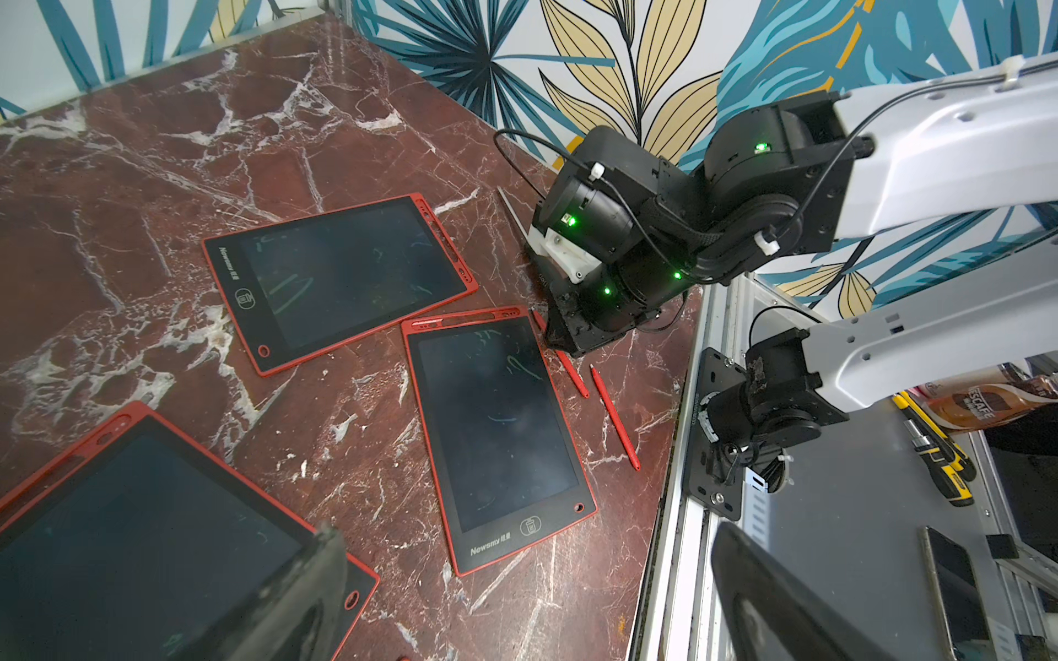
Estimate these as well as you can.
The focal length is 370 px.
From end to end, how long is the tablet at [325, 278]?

Somewhere around 22.4 centimeters.

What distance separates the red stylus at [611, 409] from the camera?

It's about 42.1 centimeters away.

